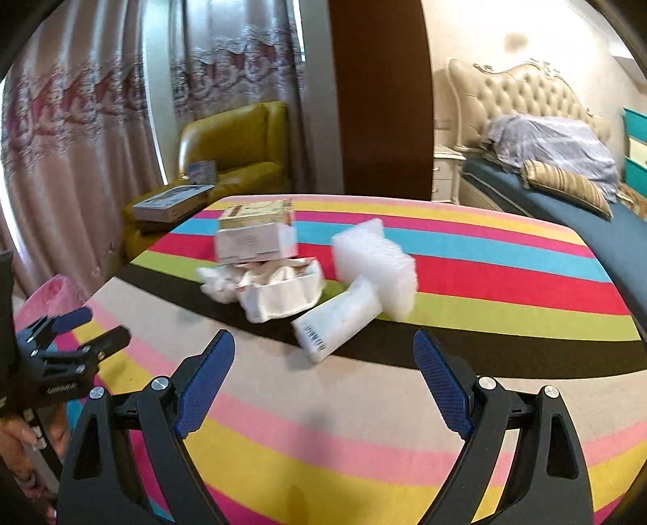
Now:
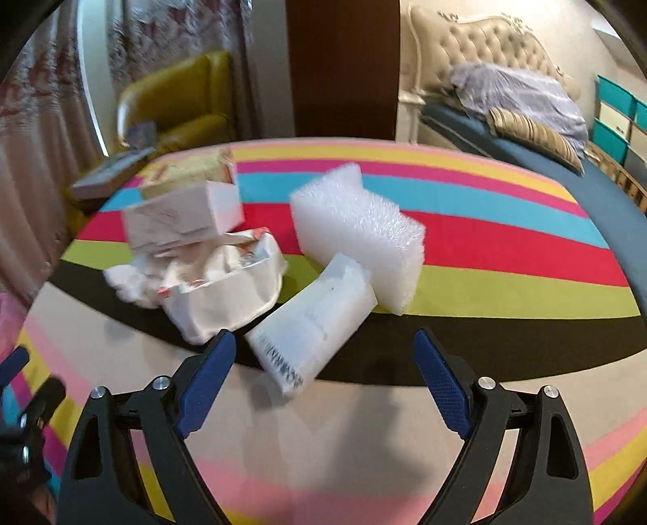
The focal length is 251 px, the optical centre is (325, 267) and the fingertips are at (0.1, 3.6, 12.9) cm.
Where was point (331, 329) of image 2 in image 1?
[348, 317]
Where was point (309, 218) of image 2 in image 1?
[344, 255]
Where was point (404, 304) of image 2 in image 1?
[402, 312]
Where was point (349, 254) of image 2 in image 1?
[366, 275]
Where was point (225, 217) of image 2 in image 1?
[288, 247]
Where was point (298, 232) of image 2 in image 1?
[335, 264]
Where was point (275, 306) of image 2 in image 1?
[314, 306]
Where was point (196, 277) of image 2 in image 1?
[264, 282]
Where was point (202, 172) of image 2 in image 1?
[269, 215]
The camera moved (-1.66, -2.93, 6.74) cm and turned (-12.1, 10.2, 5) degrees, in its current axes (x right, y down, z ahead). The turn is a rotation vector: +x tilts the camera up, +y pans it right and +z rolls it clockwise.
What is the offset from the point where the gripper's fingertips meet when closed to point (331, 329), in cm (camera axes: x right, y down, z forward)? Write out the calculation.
Match in image 1: (348, 317)
Lens distortion: small
With the camera's turn undone = (348, 317) rotated by (12.1, -10.2, -5) degrees = (305, 263)
Disparity in y = 263 - 329 = -66 px
Pixels from centre = 263 - 267 = -4 px
Depth = (focal length * move down - pixels from centre * move ahead) / disparity = (251 * (-2.93) - (-4) * 6.74) / (-66) = (-735.43 - (-26.96)) / (-66) = -708.47 / (-66) = 10.7 cm
Right of the camera = (x - centre x) * depth / focal length = (331 - 325) * 10.7 / 251 = 0.3 cm
Down from the camera = (y - centre y) * depth / focal length = (329 - 267) * 10.7 / 251 = 2.6 cm
Offset = (right, down, depth) - fingertips = (0.3, 2.6, 10.7) - (0.1, 3.6, 12.9) = (0.2, -1.0, -2.2) cm
Would the fingertips close on that exact spot? maybe
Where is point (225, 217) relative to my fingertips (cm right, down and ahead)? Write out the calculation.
Match in image 1: (288, 247)
Lens distortion: too large to triangulate
Estimated depth ~ 15.2 cm
Right of the camera ~ -6.5 cm
Down from the camera ~ -3.3 cm
Offset = (right, down, depth) - fingertips = (-6.5, -3.3, 15.2) - (0.1, 3.6, 12.9) = (-6.6, -6.9, 2.3) cm
Would the fingertips close on that exact spot? no
